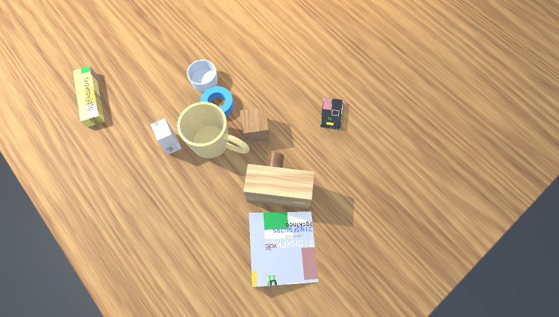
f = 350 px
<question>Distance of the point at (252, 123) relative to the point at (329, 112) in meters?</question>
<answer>0.144 meters</answer>
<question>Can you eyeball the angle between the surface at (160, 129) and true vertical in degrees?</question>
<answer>90°</answer>
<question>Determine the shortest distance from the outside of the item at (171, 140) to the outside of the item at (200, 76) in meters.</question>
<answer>0.092 meters</answer>
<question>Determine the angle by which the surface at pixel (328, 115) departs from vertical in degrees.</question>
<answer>90°</answer>
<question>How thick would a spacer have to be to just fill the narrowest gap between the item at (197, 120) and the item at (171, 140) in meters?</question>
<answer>0.012 meters</answer>
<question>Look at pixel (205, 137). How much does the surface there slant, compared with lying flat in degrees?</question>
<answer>0°</answer>
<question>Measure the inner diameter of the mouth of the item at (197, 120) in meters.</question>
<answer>0.069 meters</answer>
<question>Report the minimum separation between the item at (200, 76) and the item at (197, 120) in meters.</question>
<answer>0.063 meters</answer>
